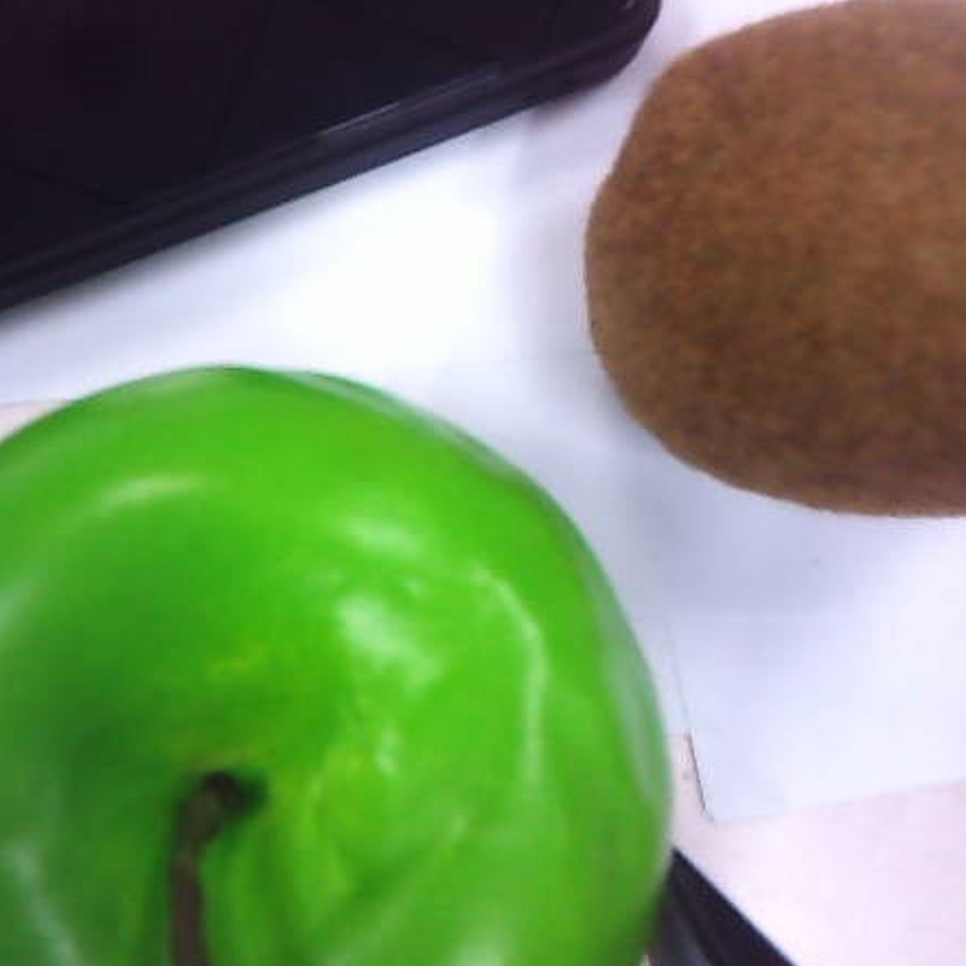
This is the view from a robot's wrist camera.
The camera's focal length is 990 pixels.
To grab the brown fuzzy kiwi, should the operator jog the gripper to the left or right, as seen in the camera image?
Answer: Right.
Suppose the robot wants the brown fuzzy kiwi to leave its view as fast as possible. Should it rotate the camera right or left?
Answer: Left.
